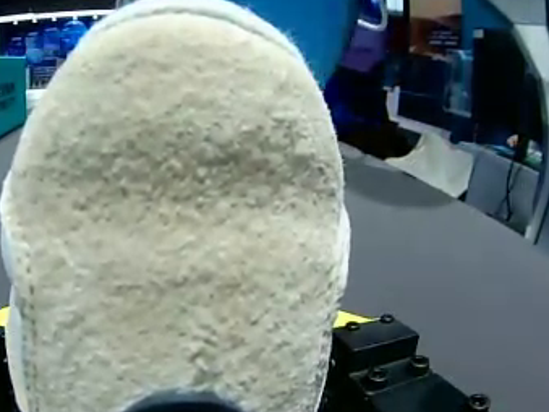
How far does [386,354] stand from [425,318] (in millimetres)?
117

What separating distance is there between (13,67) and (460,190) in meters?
2.075

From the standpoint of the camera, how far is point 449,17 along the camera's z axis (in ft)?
11.681

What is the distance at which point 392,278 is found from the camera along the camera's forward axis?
0.706 ft

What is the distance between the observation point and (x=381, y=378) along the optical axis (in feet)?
0.235

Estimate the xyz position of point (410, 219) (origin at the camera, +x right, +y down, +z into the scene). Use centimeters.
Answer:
(13.2, 1.5, 31.2)

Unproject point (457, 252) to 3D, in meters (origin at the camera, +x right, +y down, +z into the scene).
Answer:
(0.156, 0.040, 0.257)

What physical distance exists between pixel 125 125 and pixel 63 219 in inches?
0.66

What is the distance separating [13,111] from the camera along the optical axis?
1.529 feet

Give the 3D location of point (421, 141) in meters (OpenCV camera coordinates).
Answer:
(0.970, -0.379, 2.046)

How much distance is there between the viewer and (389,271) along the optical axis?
222mm

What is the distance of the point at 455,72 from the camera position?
206.7 cm

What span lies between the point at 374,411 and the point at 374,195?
320 mm

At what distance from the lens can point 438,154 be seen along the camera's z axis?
6.369 feet

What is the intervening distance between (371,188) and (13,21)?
215.25 inches

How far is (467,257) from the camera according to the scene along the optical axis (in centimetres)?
25.1

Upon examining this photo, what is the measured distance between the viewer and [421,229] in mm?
293

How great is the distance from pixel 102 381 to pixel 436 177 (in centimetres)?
217.2
